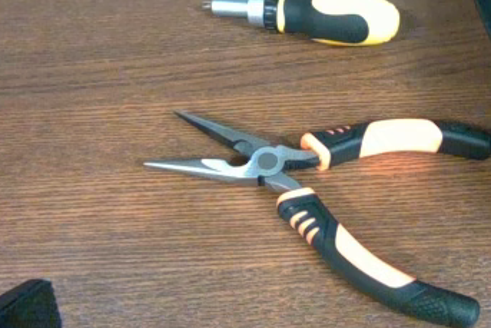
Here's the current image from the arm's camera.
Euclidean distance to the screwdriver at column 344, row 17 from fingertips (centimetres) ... 18.8
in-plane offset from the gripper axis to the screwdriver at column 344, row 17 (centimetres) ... 3.5 right; 2.0 up
